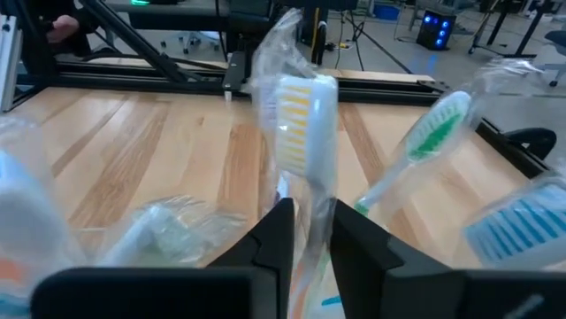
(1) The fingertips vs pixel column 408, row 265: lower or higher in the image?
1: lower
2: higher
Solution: 2
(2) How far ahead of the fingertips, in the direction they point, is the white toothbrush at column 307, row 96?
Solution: 0.8 cm
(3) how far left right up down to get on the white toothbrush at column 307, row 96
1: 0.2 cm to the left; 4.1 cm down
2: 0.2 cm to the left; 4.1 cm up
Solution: 2
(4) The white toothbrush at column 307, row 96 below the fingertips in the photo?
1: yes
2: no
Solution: 2
